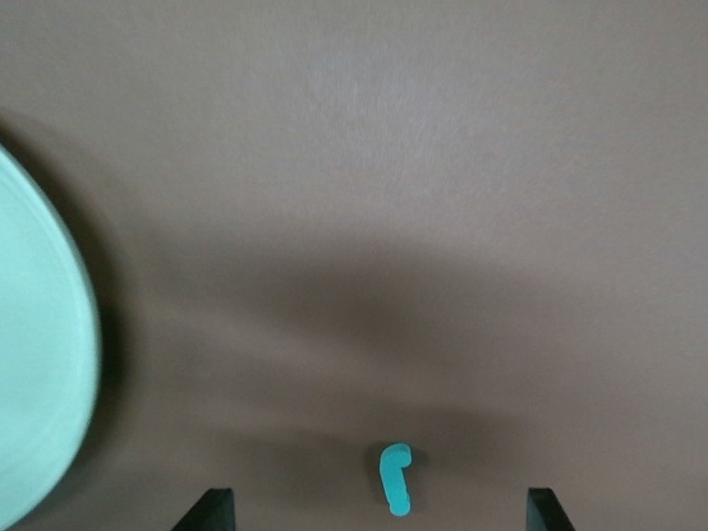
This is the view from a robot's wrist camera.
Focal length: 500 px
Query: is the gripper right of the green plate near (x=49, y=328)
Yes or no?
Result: yes
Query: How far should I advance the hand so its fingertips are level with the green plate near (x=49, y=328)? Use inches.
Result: about 1.6 inches
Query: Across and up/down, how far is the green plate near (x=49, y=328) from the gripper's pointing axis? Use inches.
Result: left 5.4 inches, up 2.0 inches
